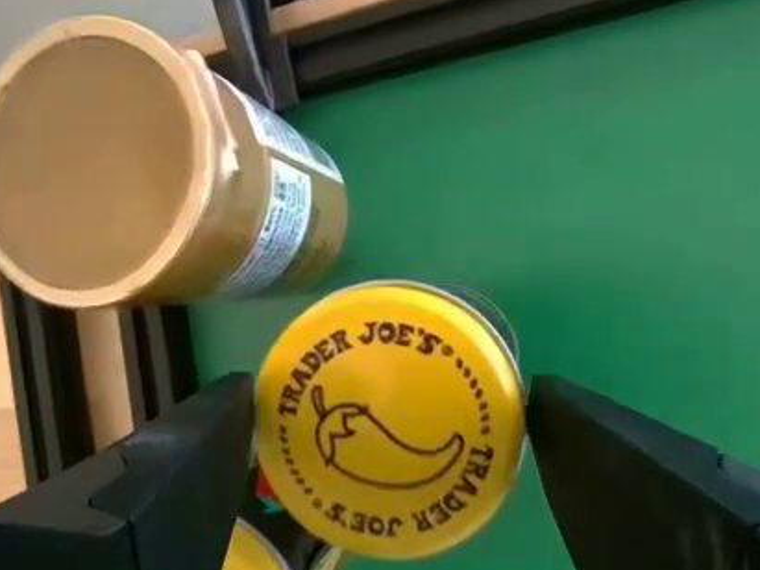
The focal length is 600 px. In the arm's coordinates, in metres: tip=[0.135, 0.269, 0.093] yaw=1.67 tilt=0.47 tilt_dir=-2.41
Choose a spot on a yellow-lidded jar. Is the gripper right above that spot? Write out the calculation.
Yellow-lidded jar: at (392, 446)
Spot straight below the gripper: (378, 405)
Error right in the picture ~ 0.004 m
Error up in the picture ~ -0.005 m
Picture right, in the arm's axes = (cos(yaw), sin(yaw)) = (cos(1.67), sin(1.67)) = (-0.099, 0.995)
Picture up, in the arm's axes = (-sin(yaw), cos(yaw)) = (-0.995, -0.099)
Move = error right * picture right + error up * picture up = 0.004 * (-0.099, 0.995) + (-0.005) * (-0.995, -0.099) = (0.005, 0.004) m
Target = tip + move = (0.135, 0.269) + (0.005, 0.004) = (0.140, 0.273) m
Length of the move = sqrt(0.005**2 + 0.004**2) = 0.006 m
Lined up (within 0.02 m)? 0.006 < 0.02, so yes
